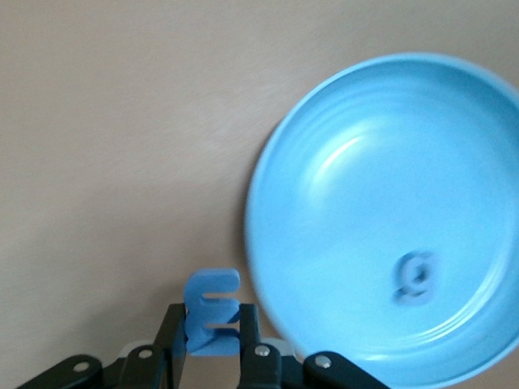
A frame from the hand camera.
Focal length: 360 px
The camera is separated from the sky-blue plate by 9 in.
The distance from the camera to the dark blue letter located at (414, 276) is 9 in.
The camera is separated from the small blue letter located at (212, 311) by 6 in.
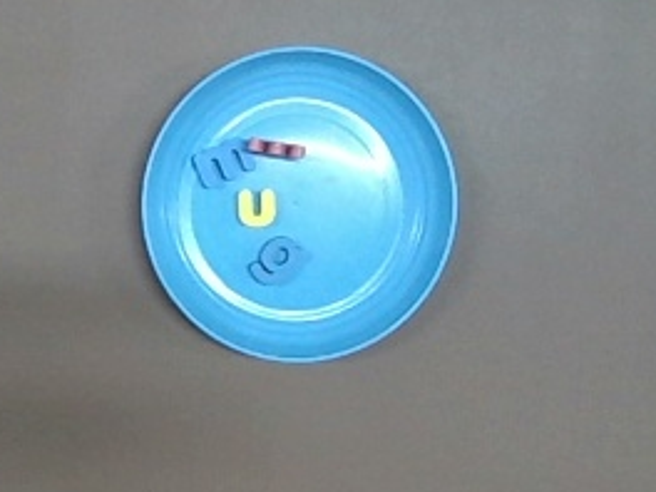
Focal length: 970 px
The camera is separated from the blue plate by 24 in.
